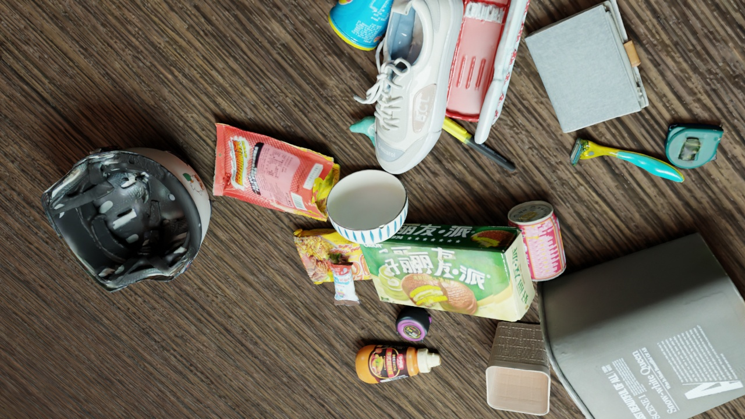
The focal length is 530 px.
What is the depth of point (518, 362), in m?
0.779
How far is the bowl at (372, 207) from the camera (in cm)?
77.4
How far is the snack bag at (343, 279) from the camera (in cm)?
85.5
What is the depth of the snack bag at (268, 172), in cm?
82.3
